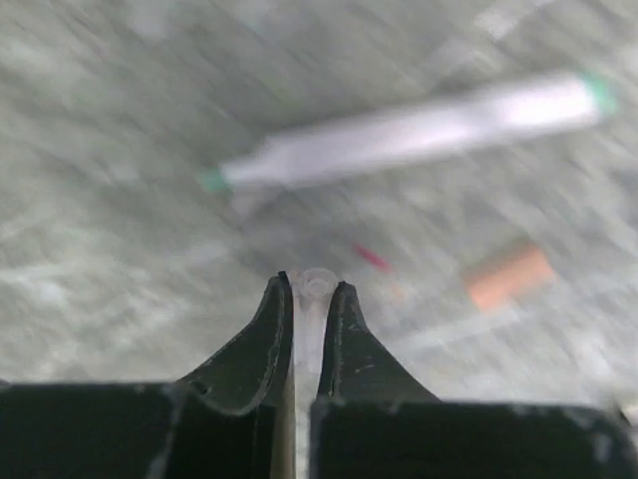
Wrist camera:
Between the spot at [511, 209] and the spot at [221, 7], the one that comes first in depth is the spot at [221, 7].
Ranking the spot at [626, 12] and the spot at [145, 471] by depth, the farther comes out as the spot at [626, 12].
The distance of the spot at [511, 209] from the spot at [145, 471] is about 165 mm.
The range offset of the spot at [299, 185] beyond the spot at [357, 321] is 44 mm.
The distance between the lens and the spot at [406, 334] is 217 mm.
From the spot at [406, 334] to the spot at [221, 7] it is 148 mm.
